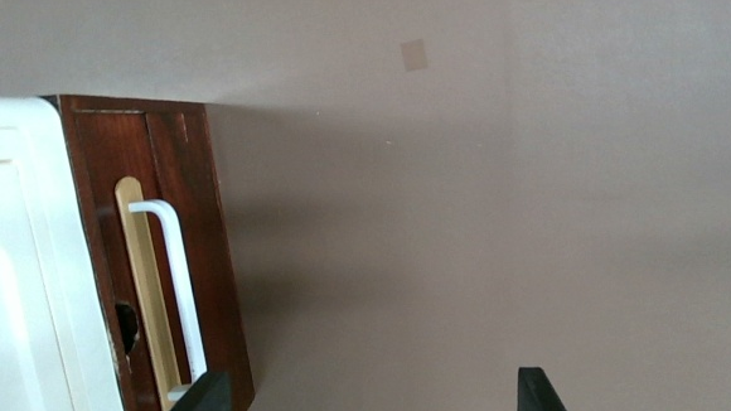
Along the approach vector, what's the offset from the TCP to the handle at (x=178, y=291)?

224 millimeters forward.

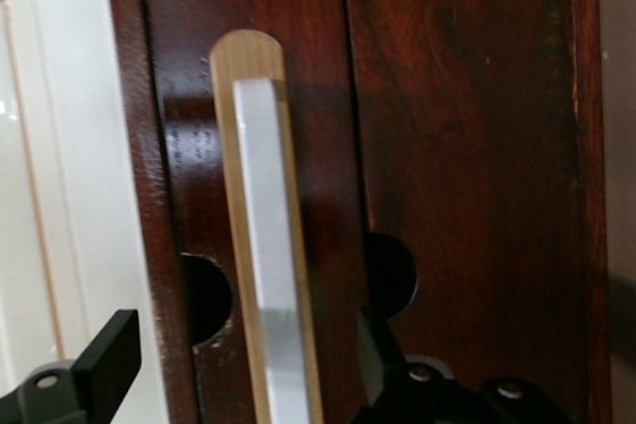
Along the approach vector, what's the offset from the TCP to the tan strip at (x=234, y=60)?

27 millimeters forward.

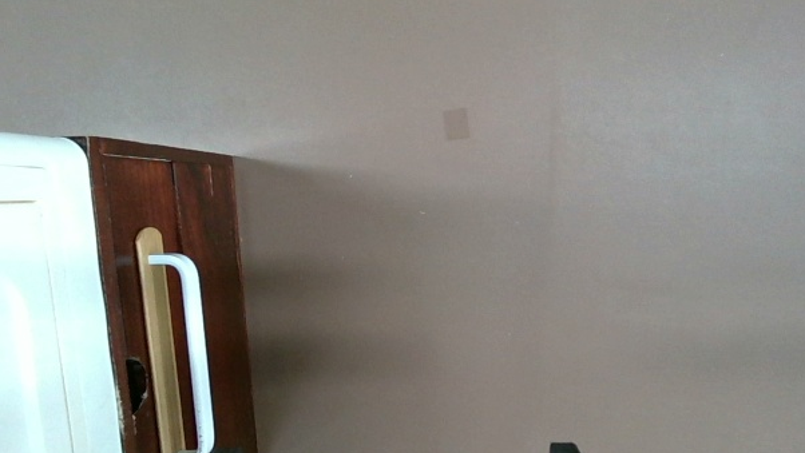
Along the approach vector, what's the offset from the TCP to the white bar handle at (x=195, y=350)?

230 millimeters forward.

